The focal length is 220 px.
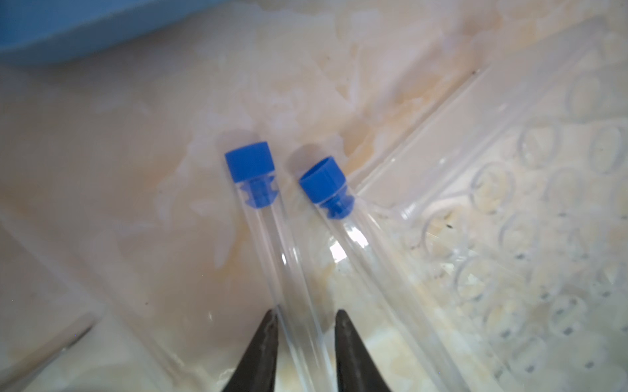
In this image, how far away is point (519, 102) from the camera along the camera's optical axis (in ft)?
0.335

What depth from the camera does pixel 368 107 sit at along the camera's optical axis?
0.091 m

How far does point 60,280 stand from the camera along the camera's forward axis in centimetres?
8.0

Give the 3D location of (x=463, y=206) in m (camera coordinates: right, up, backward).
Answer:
(0.068, -0.005, -0.105)

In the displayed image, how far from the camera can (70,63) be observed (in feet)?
0.231

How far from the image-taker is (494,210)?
0.354 feet

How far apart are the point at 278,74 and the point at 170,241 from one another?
7.3cm

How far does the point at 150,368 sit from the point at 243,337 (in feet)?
0.129

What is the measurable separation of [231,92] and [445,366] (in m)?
0.157

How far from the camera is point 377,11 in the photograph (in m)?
0.086

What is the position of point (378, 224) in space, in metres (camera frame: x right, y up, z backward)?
(0.028, -0.012, -0.099)

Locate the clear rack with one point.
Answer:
(512, 220)

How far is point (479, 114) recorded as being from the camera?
100 millimetres

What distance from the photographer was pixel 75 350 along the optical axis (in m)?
0.084

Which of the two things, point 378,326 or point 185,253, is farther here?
point 378,326

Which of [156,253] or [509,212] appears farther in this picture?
[509,212]

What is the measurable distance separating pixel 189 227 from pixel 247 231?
0.022m
